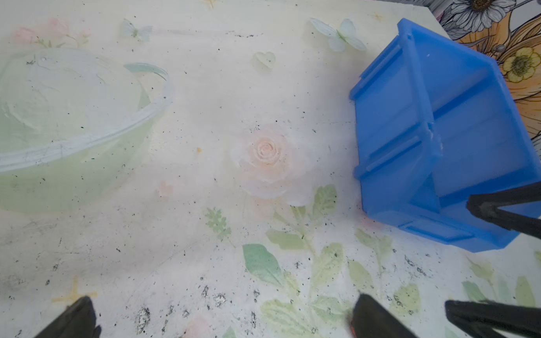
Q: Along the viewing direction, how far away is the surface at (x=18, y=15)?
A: about 27.5 cm
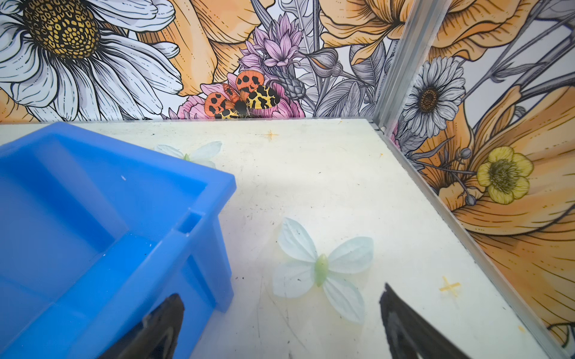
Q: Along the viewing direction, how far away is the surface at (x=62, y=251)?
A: about 16.1 cm
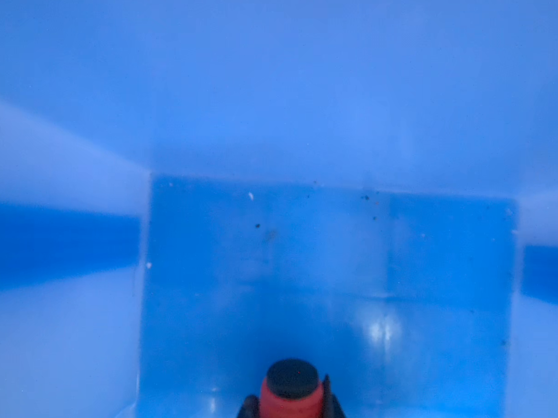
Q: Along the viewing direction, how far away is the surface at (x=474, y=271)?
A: about 10.0 cm
